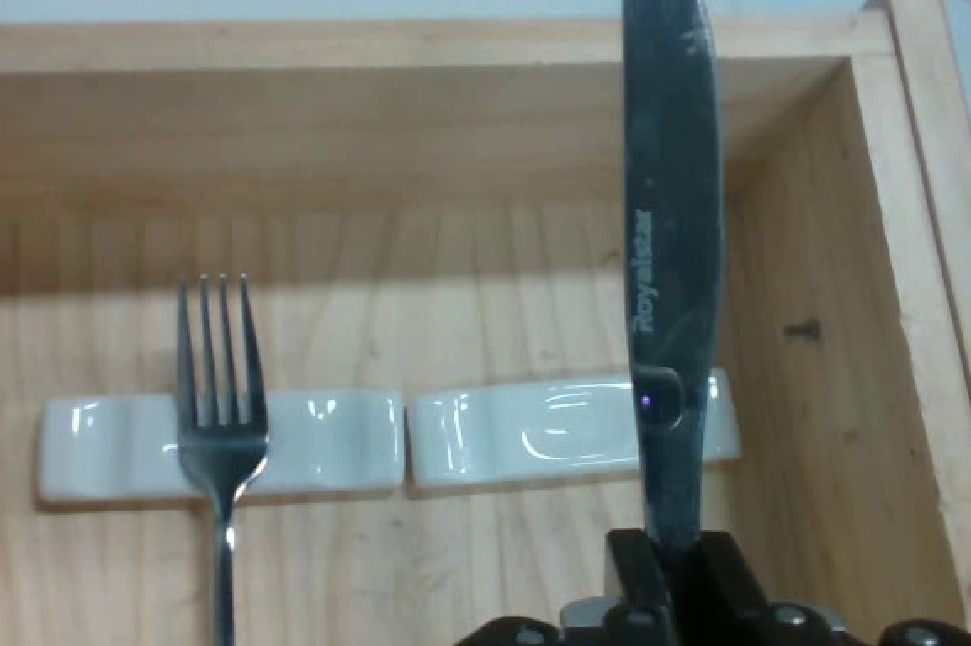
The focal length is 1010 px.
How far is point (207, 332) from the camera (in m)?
0.337
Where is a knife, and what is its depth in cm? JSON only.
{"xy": [670, 253], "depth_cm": 16.5}
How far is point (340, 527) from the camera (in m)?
0.342
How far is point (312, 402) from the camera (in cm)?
34.2
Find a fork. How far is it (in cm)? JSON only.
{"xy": [221, 438], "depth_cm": 33.1}
